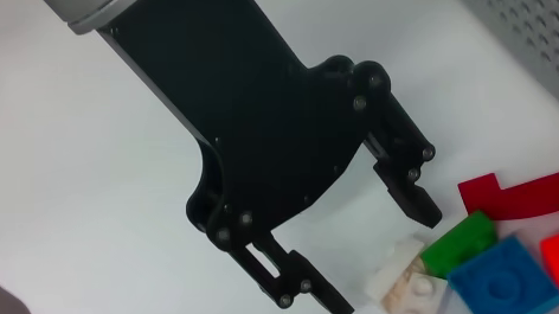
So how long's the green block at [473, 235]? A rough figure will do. 3 cm
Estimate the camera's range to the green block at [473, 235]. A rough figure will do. 30 cm
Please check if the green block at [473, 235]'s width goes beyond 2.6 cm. no
